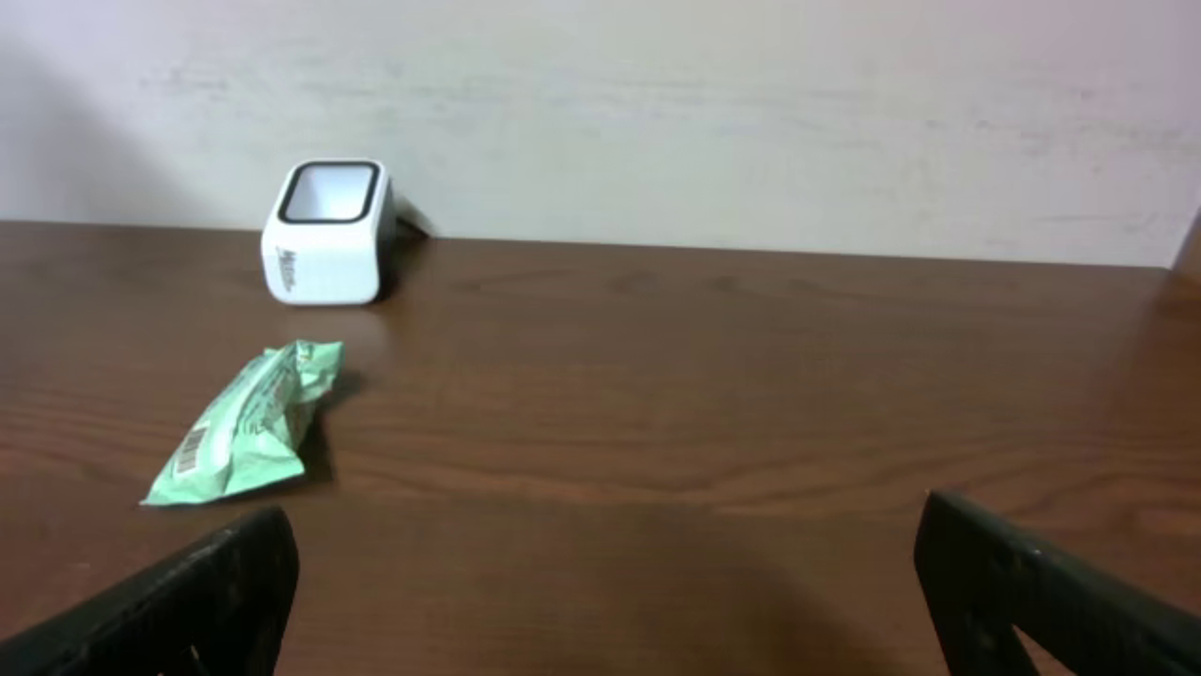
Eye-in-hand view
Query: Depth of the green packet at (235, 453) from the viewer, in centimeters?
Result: 29.8
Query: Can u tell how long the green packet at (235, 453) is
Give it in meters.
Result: 0.104
